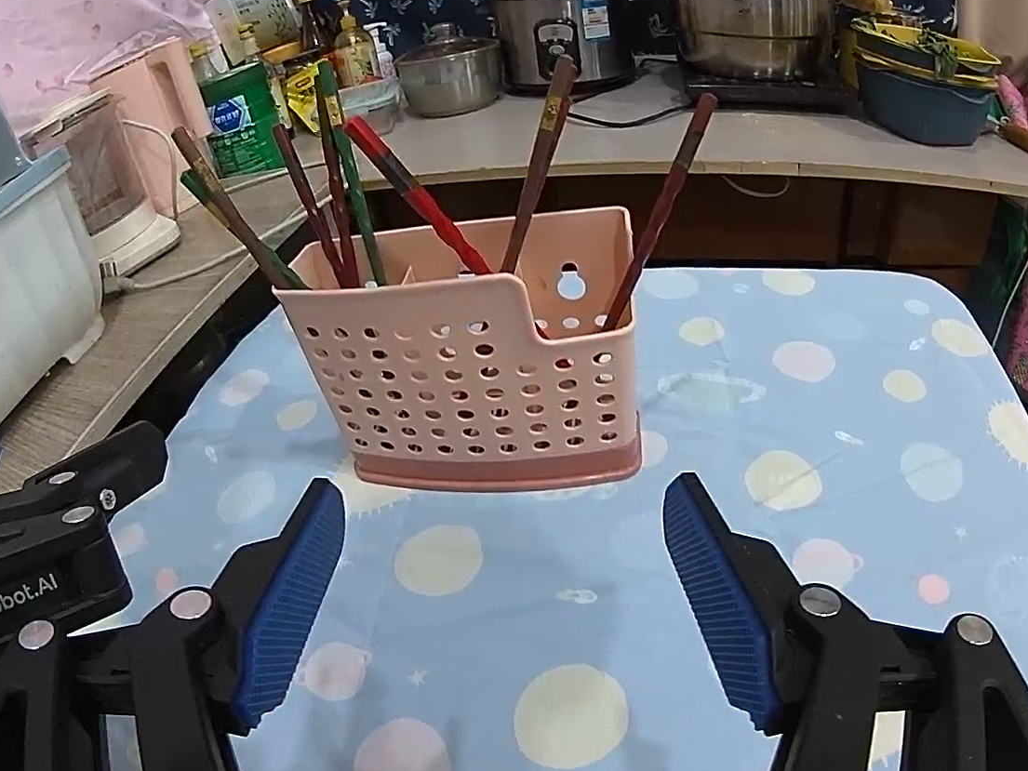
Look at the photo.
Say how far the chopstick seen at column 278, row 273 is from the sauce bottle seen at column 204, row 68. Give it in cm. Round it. 93
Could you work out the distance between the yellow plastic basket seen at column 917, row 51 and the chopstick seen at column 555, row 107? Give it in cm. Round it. 63
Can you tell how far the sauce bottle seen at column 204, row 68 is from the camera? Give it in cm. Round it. 92
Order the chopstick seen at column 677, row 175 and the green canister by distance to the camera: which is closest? chopstick
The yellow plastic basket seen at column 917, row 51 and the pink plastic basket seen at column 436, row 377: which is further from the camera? yellow plastic basket
